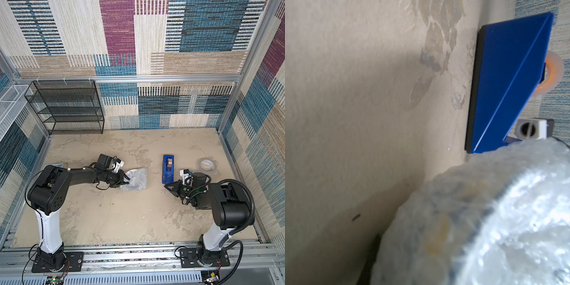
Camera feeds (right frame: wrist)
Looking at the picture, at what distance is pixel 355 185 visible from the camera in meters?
0.065

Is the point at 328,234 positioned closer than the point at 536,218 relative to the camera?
Yes

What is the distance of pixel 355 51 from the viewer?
55mm

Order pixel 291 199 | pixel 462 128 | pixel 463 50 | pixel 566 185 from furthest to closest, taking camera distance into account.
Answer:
1. pixel 462 128
2. pixel 463 50
3. pixel 566 185
4. pixel 291 199

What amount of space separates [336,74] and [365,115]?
0.061ft

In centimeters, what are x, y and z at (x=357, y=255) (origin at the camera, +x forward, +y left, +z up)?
(7.3, 3.4, -5.1)

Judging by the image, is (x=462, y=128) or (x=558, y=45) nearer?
(x=462, y=128)

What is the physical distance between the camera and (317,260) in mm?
55

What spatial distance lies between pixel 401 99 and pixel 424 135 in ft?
0.118

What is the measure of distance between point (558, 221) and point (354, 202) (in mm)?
102

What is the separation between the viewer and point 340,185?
0.192 ft

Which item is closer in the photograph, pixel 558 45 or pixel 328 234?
pixel 328 234

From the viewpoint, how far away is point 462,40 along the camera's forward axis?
5.83 inches

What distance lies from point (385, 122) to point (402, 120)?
0.014 meters

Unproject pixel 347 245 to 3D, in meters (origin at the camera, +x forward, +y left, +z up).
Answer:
(0.067, 0.036, -0.043)

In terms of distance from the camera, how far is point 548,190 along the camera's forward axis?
3.36 inches

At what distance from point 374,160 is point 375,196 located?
18 millimetres

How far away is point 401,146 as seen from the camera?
0.090m

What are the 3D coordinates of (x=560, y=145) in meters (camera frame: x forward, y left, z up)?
(0.103, -0.072, -0.001)

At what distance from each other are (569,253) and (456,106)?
0.119 metres

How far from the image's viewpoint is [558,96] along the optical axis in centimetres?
58.4

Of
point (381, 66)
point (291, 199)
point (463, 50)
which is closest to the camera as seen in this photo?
point (291, 199)

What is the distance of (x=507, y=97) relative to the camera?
0.700 feet
